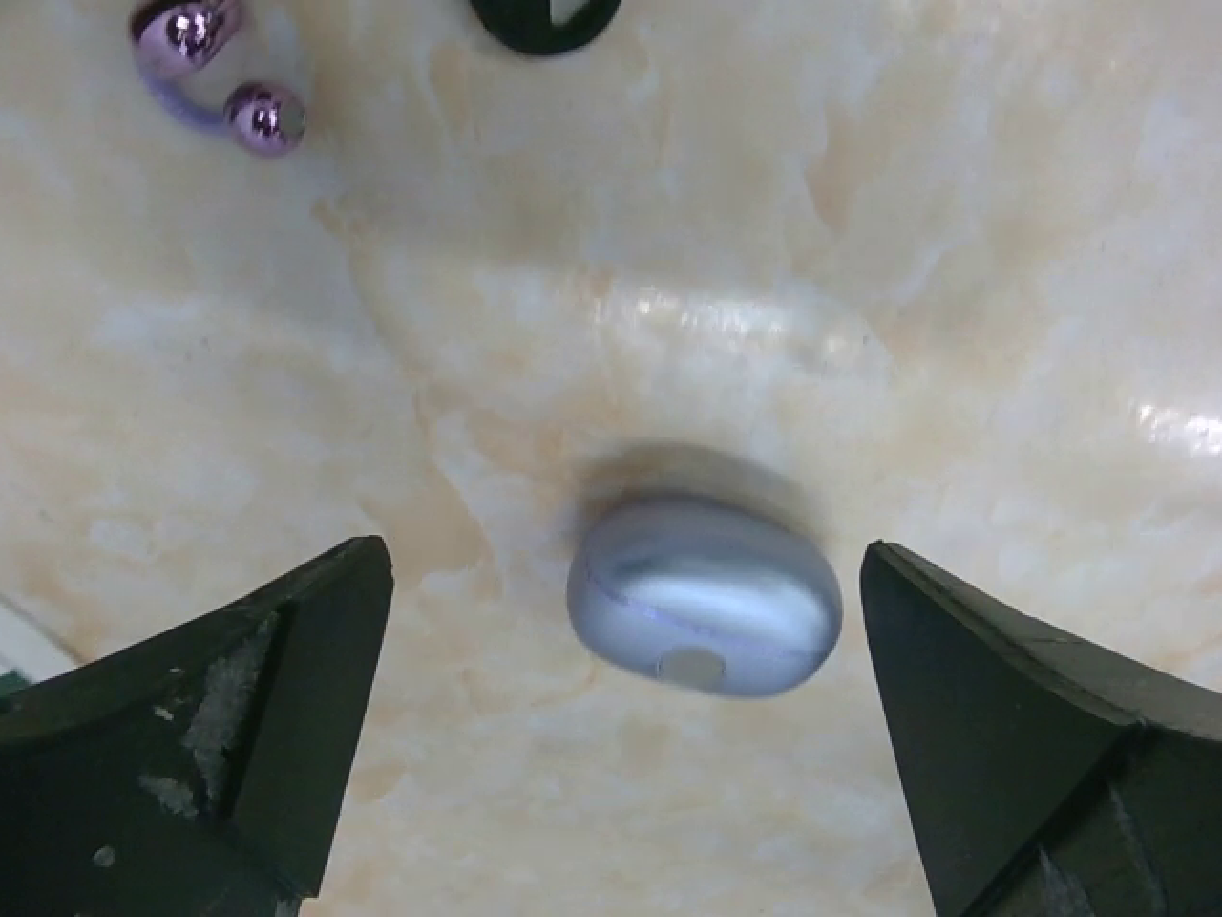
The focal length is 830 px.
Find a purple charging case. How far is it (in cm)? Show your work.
Location: (705, 598)
Endpoints: (574, 553), (837, 641)
Apparent span = sqrt((837 - 574)**2 + (641 - 553)**2) = 277 px
Physical span ~ 6.2 cm
Distance from the camera = focal length * physical span / apparent span = 830 * 6.2 / 277 = 18.6 cm
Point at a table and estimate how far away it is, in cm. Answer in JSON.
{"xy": [1035, 232], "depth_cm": 15.4}
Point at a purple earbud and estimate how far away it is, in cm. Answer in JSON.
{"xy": [266, 121], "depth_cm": 13.9}
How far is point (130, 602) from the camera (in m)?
0.22
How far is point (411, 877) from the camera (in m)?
0.30
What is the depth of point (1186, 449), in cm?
18.0
